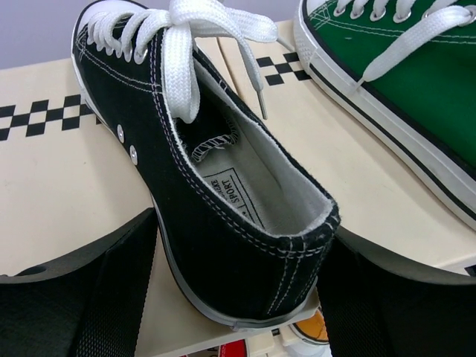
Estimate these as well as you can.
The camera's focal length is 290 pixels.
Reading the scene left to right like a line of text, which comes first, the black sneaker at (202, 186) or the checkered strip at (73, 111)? The checkered strip
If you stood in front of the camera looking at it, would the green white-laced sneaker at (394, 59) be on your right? No
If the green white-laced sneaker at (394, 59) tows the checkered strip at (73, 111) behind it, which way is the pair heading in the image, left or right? Right
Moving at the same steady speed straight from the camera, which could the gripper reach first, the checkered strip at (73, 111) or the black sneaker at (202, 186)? The black sneaker
